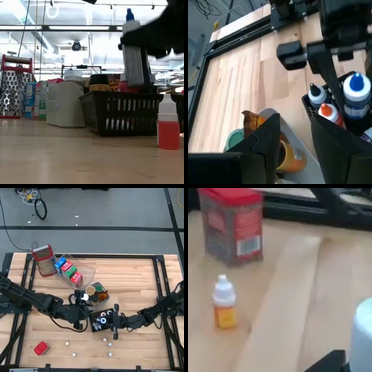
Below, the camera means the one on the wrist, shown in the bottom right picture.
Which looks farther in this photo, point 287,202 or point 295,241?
point 287,202

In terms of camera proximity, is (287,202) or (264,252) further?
(287,202)

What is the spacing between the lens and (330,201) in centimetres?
53.7

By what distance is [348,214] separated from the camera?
1.779 feet

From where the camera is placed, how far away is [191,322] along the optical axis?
340mm

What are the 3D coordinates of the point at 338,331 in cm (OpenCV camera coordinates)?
(5.5, 4.8, 32.7)

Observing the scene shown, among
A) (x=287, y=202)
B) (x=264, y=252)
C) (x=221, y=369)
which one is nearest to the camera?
(x=221, y=369)

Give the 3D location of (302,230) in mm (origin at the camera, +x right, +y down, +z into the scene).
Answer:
(35, -72, 533)

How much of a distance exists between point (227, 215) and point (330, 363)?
12.83 inches

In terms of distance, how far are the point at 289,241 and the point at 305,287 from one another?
0.400ft

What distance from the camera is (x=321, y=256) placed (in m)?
0.46

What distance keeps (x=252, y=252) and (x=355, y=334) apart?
360 mm

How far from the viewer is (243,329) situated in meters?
0.33

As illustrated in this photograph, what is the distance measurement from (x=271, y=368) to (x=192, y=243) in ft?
0.81

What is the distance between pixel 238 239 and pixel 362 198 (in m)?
0.35

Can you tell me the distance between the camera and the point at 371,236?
1.737 feet

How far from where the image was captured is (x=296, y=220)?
560 mm

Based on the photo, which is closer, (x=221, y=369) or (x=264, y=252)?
(x=221, y=369)

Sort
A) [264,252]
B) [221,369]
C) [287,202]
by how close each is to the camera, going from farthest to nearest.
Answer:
[287,202]
[264,252]
[221,369]

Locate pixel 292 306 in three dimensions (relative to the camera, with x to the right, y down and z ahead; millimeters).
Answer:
(14, 27, 363)

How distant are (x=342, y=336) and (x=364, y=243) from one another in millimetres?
223

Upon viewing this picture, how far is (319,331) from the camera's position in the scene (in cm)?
32.7

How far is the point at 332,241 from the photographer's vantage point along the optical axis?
507 millimetres
